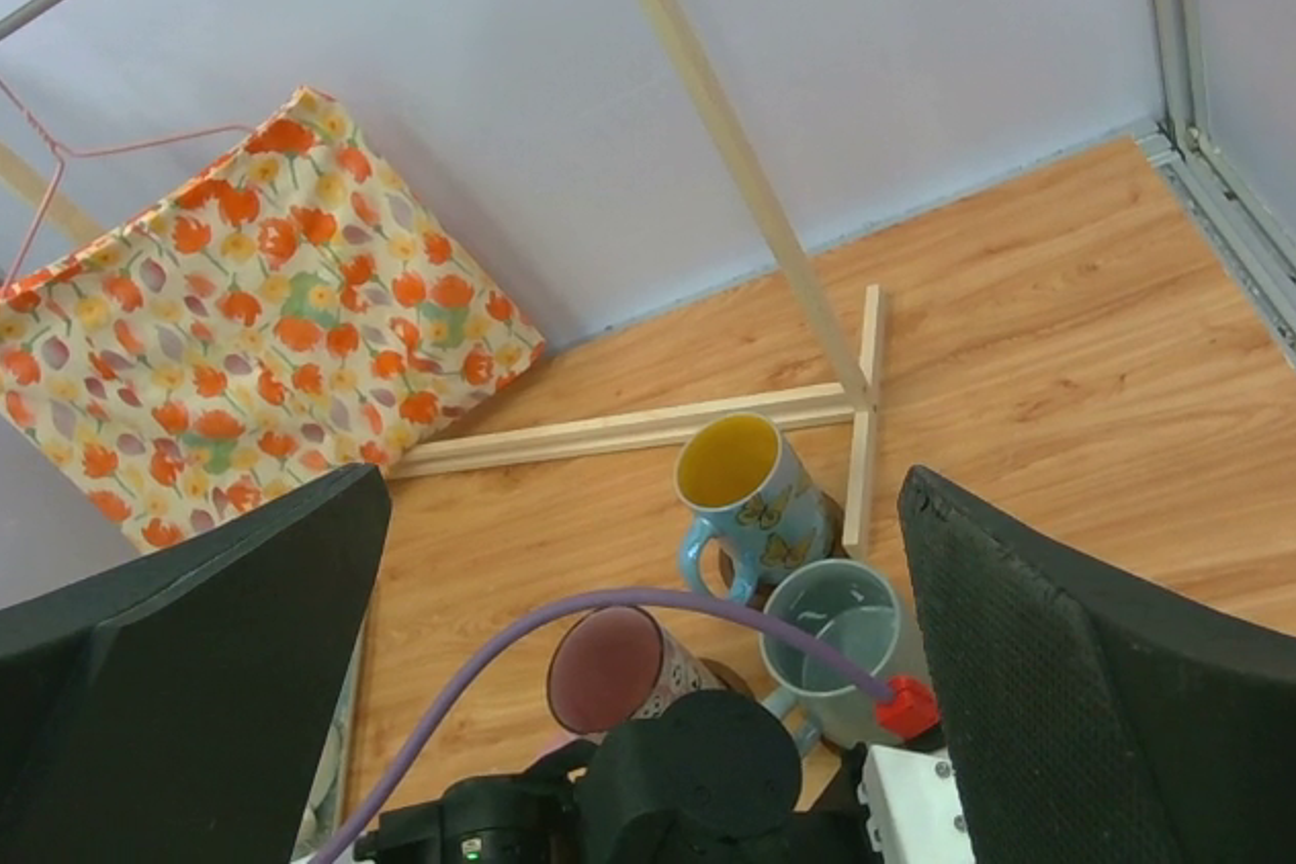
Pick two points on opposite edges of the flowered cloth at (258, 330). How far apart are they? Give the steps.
Physical span: about 41.4 cm
Endpoints: (51, 460), (435, 221)
Span in the image = sqrt((435 - 51)^2 + (460 - 221)^2) = 452 px
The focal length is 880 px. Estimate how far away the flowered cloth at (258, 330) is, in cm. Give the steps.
Depth = focal length * physical span / span in the image = 880 * 41.4 / 452 = 80.6 cm
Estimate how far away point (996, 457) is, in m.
0.669
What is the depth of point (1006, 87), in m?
0.822
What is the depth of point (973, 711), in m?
0.112
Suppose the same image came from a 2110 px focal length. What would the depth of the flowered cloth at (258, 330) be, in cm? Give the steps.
Depth = focal length * physical span / span in the image = 2110 * 41.4 / 452 = 193.3 cm
